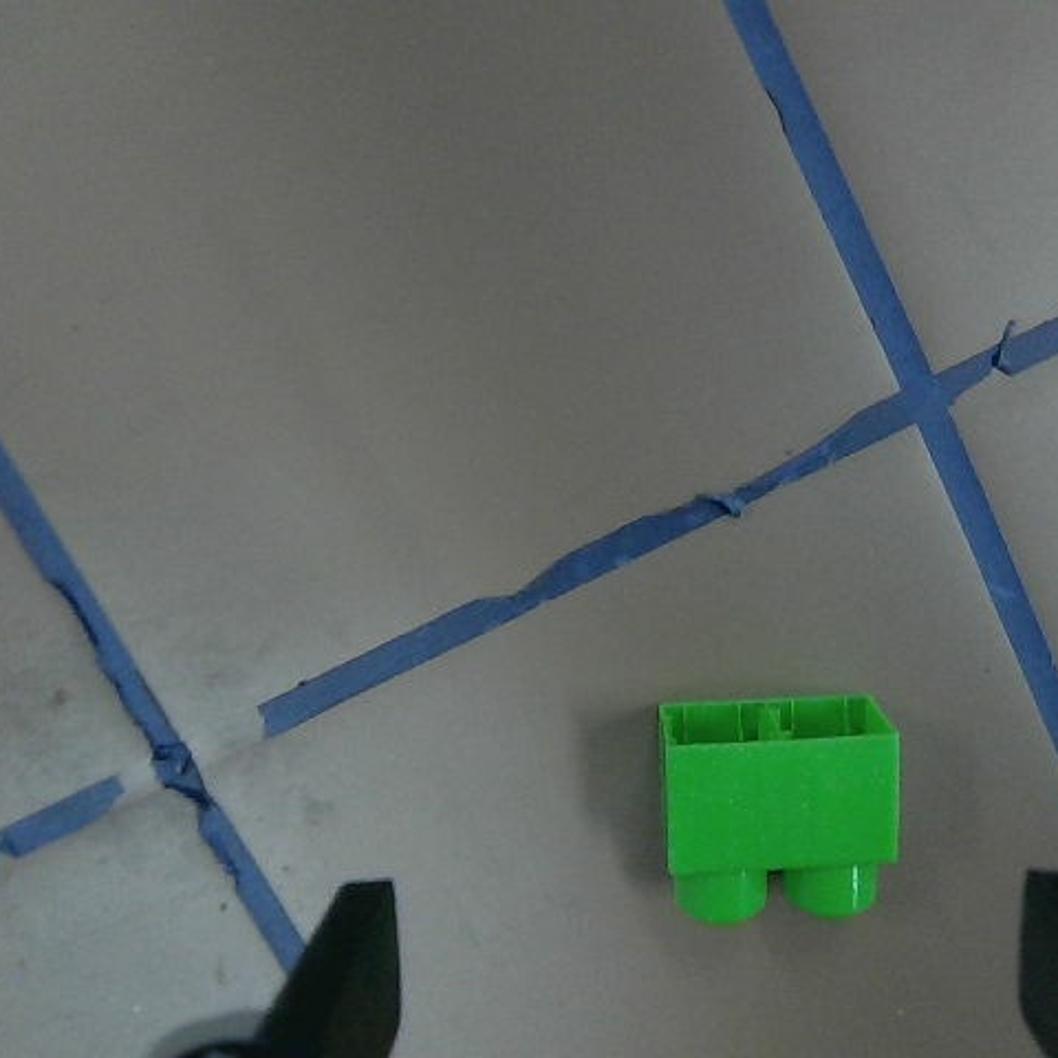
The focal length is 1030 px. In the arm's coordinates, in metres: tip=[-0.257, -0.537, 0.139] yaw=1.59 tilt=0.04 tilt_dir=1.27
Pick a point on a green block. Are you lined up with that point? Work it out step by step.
Green block: pixel (783, 783)
Where the gripper would land: (653, 669)
Offset right in the image: about 0.033 m
Offset up in the image: about -0.024 m
Image right, in the arm's axes = (cos(yaw), sin(yaw)) = (cos(1.59), sin(1.59)) = (-0.019, 1.000)
Image up, in the arm's axes = (-sin(yaw), cos(yaw)) = (-1.000, -0.019)
Move = offset right * image right + offset up * image up = 0.033 * (-0.019, 1.000) + (-0.024) * (-1.000, -0.019) = (0.023, 0.033) m
New position = tip + move = (-0.257, -0.537) + (0.023, 0.033) = (-0.234, -0.504) m
Length of the move = sqrt(0.023^2 + 0.033^2) = 0.040 m
Lined up (within 0.02 m)? 0.040 >= 0.02, so no
